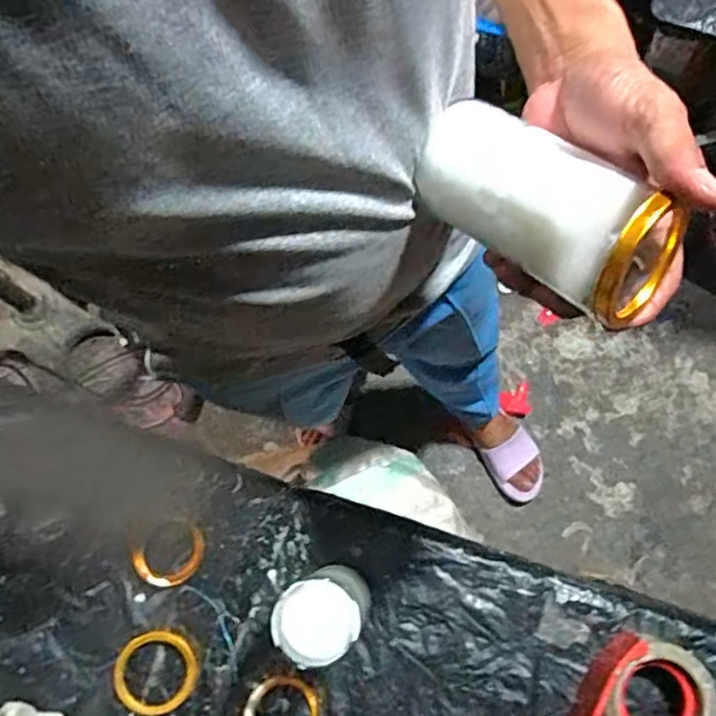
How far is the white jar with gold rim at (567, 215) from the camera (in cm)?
32.6
